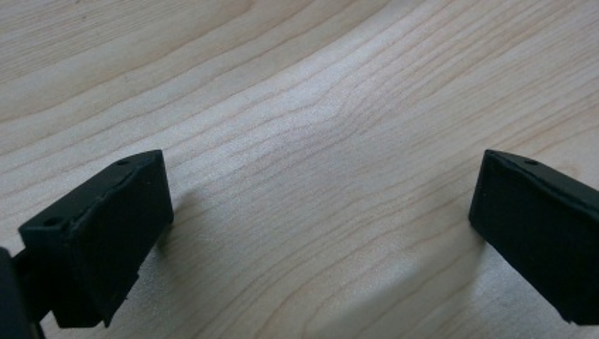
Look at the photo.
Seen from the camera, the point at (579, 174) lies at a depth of 10.6 cm.
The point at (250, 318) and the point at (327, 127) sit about 6.7 cm from each other.
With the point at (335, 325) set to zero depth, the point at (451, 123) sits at 2.5 cm.
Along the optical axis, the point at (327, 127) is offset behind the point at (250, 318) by 2.3 cm.
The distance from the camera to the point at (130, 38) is 12.4 cm.
